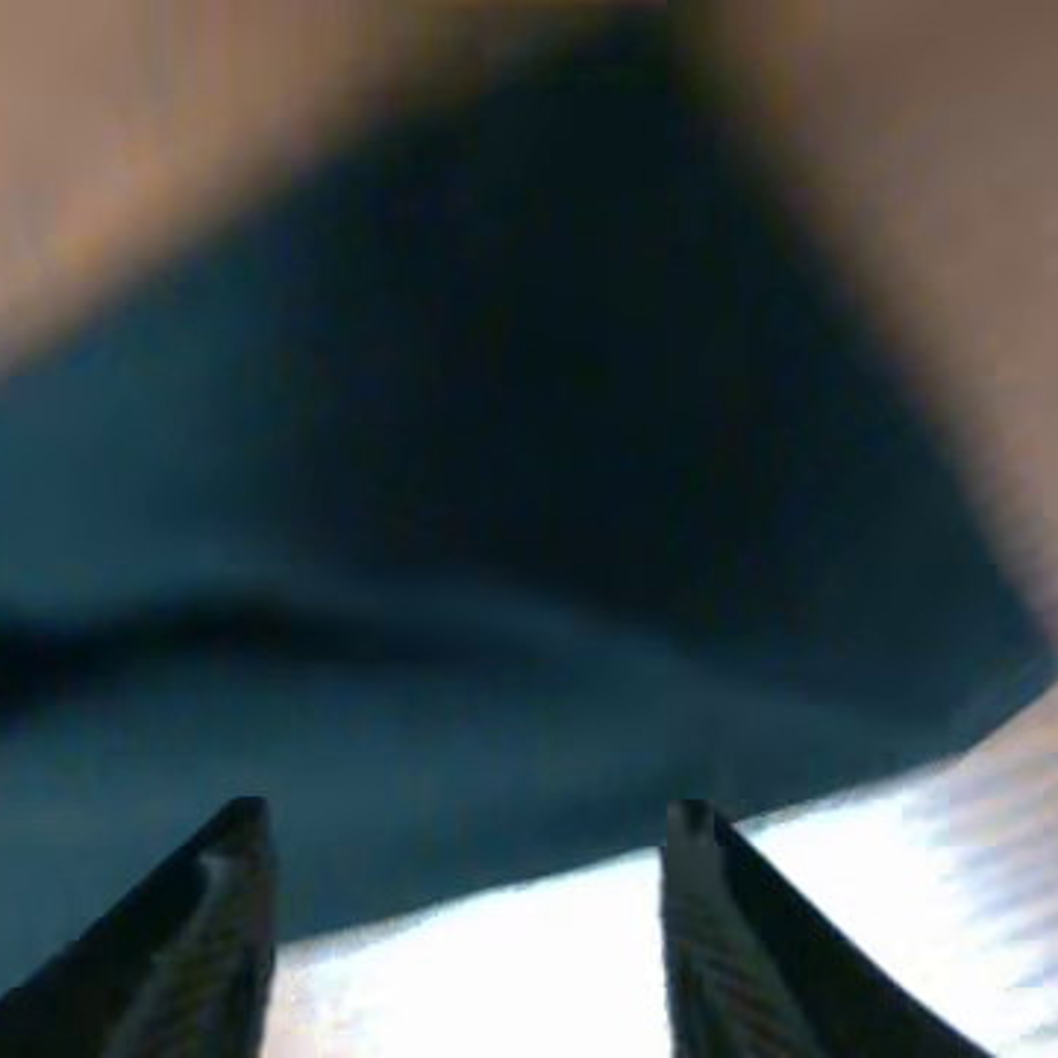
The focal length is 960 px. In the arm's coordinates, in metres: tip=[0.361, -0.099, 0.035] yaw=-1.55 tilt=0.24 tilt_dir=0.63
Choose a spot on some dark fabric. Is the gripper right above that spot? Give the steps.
Dark fabric: at (451, 542)
Where the gripper would land: (517, 685)
Error right in the picture ≈ -0.010 m
Error up in the picture ≈ 0.022 m
Picture right, in the arm's axes = (cos(yaw), sin(yaw)) = (cos(-1.55), sin(-1.55)) = (0.021, -1.000)
Picture up, in the arm's axes = (-sin(yaw), cos(yaw)) = (1.000, 0.021)
Move = error right × picture right + error up × picture up = -0.010 × (0.021, -1.000) + 0.022 × (1.000, 0.021) = (0.022, 0.010) m
Target = tip + move = (0.361, -0.099) + (0.022, 0.010) = (0.383, -0.089) m
Length of the move = √(0.022² + 0.010²) = 0.024 m
Lined up (within 0.02 m)? 0.024 ≥ 0.02, so no
